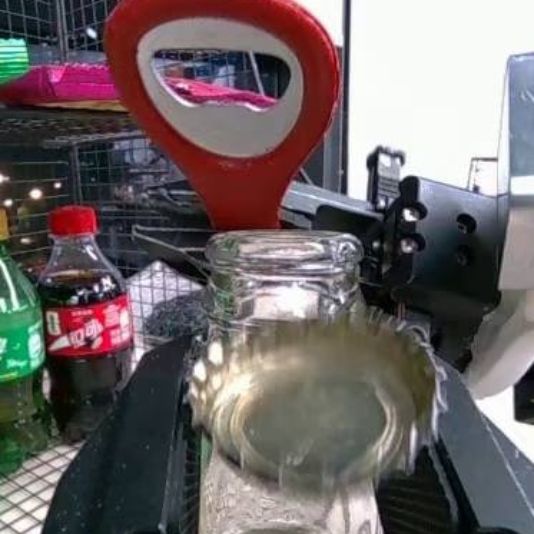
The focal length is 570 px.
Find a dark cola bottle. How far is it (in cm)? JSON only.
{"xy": [80, 288], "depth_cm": 36.3}
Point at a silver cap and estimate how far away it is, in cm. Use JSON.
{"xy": [317, 405], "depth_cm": 7.5}
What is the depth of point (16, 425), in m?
0.35
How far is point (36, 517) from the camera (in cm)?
31.6
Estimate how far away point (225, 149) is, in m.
0.09
